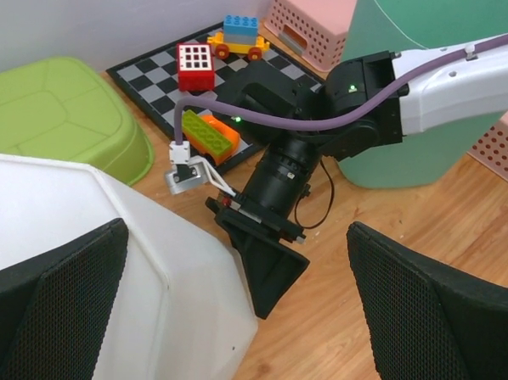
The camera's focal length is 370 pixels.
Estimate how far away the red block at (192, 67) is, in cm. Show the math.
Real span ~ 6.1 cm
Edge pixels: (177, 67), (212, 67)
Apparent span = 212 - 177 = 35 px
Distance from the camera = focal length * real span / apparent span = 370 * 6.1 / 35 = 64.5 cm
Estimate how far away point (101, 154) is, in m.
0.496
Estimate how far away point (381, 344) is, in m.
0.114
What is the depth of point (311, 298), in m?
0.472
